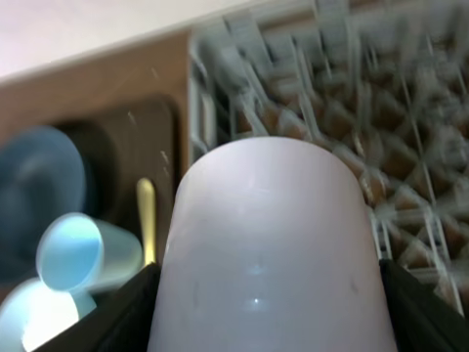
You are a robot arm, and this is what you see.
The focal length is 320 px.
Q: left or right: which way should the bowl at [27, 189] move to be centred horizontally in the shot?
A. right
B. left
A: A.
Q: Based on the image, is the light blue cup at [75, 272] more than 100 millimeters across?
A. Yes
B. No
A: B.
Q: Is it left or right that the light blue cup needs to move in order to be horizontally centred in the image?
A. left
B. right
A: B.
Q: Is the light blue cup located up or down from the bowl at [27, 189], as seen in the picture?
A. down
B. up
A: A.
